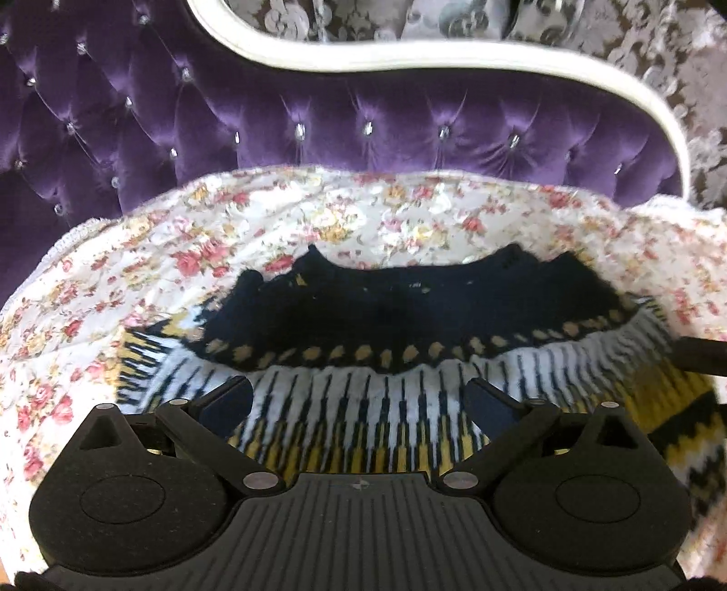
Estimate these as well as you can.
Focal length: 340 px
depth from camera for the floral bedspread seen at (136, 273)
A rough figure will do. Answer: 11 inches
Do you think the surface at (601, 104) or the surface at (352, 335) is closer to the camera? Answer: the surface at (352, 335)
Distance of the surface at (633, 407) from the lens? A rough figure will do. Answer: 6 inches
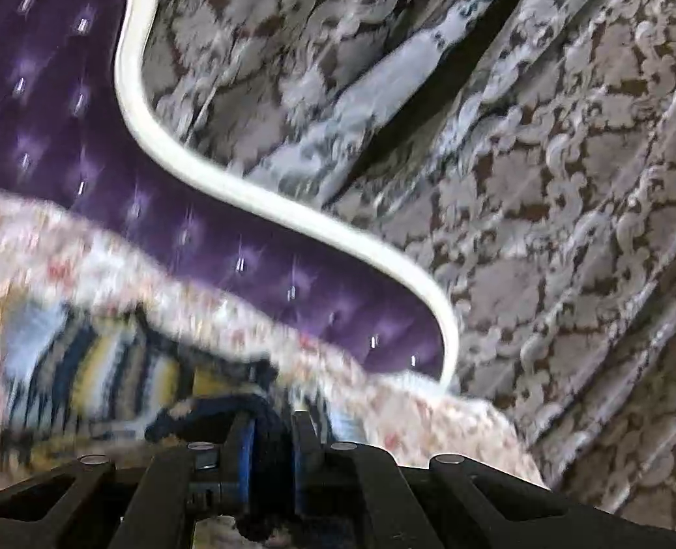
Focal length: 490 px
depth from camera for the surface at (528, 261)
A rough figure will do. Answer: 36 inches
Do you think the surface at (208, 39) or the surface at (323, 166) is closer to the camera? Answer: the surface at (208, 39)
Distance of the surface at (420, 123) from the lens? A rough figure will do. Answer: 30 inches
